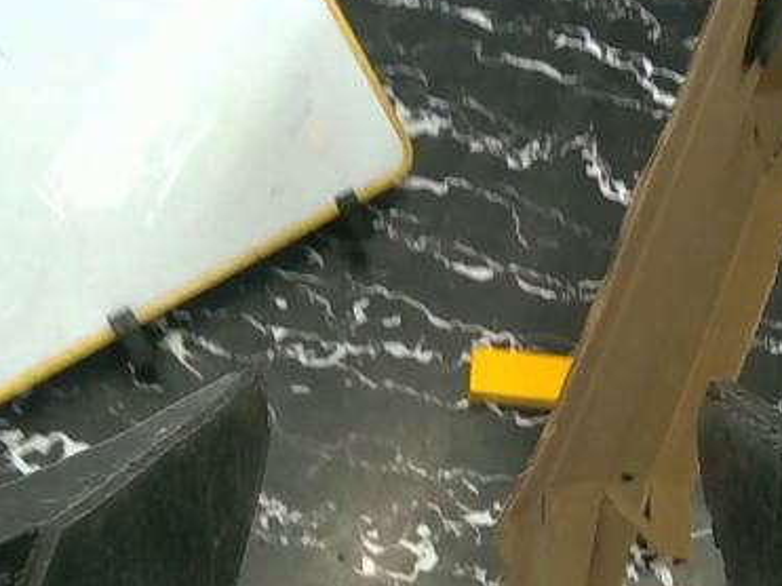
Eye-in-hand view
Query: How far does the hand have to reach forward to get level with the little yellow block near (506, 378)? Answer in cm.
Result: approx. 19.0 centimeters
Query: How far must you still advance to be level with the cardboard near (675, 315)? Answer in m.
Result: approx. 0.091 meters
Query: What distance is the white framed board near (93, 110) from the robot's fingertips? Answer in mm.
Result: approx. 389 millimeters
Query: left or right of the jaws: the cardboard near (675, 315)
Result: right
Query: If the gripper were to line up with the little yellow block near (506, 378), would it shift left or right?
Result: right
